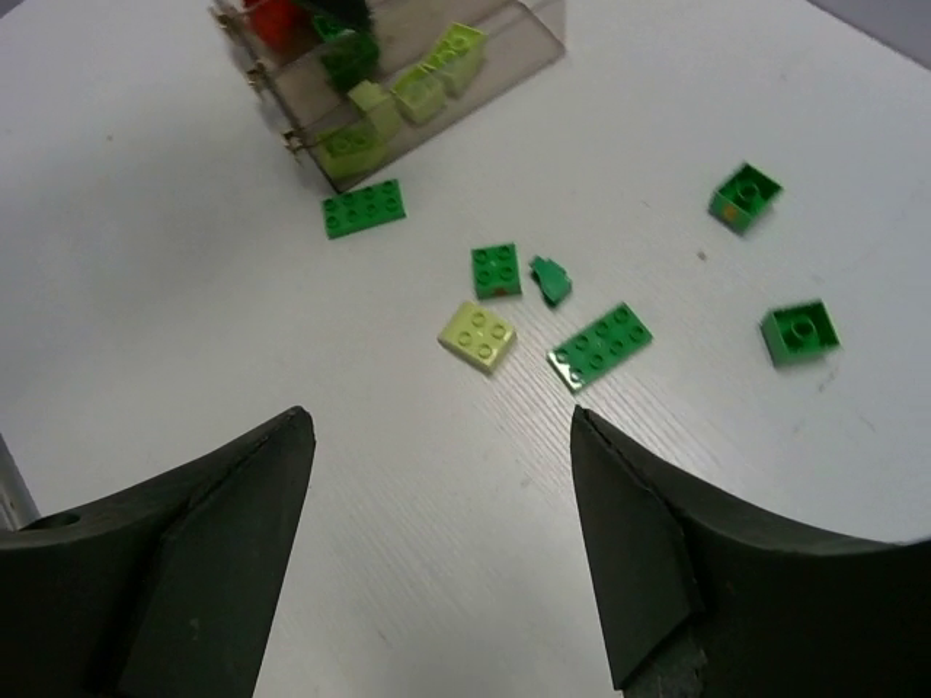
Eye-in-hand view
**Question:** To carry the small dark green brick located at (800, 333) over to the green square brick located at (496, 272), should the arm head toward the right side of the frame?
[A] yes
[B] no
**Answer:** B

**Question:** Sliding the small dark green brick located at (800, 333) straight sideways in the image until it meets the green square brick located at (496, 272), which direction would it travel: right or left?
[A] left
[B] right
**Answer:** A

